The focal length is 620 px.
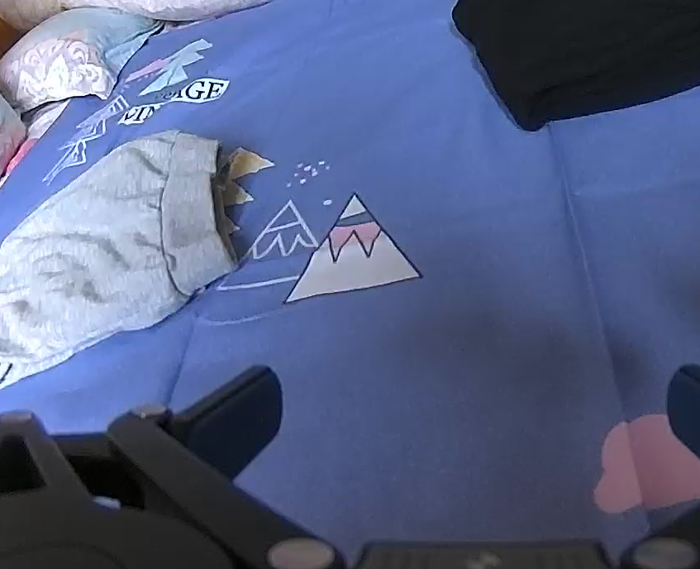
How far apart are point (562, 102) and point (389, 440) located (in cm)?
27.8

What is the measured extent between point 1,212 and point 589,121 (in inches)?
28.14

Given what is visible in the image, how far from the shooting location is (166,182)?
1.531 ft

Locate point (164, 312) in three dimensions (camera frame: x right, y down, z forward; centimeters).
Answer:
(-13.1, 2.1, 41.4)

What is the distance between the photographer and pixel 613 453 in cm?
24.0

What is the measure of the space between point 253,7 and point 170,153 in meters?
0.602

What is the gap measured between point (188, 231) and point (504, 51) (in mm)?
286

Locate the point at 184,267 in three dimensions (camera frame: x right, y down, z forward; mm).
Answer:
(-115, -10, 412)

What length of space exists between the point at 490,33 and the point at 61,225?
0.411 meters

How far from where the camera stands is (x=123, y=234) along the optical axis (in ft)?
1.460

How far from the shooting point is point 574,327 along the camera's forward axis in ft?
0.965

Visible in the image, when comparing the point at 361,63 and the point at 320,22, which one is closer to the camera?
the point at 361,63

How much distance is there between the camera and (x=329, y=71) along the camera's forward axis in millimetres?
631

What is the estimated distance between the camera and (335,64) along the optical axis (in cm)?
64.0

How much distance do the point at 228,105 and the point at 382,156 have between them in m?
0.269

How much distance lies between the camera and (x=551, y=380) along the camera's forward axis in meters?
0.279

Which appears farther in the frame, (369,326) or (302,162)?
(302,162)

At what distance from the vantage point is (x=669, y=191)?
33.0 cm

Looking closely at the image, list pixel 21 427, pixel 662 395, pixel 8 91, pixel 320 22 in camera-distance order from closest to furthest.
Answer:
pixel 21 427, pixel 662 395, pixel 320 22, pixel 8 91

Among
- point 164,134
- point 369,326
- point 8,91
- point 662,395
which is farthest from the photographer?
point 8,91

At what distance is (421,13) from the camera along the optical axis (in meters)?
0.664

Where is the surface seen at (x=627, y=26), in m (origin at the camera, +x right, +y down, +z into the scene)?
(0.213, -0.203, 0.414)

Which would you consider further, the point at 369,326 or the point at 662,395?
the point at 369,326
